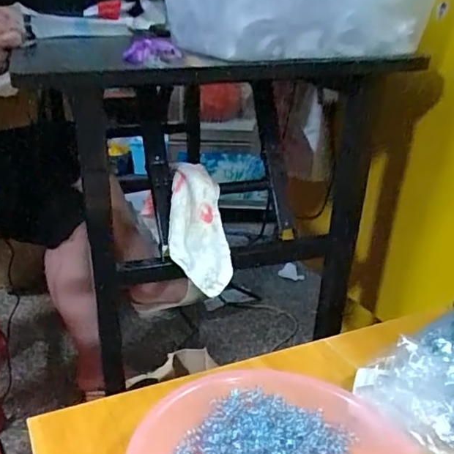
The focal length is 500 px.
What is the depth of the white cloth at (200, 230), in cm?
65.3
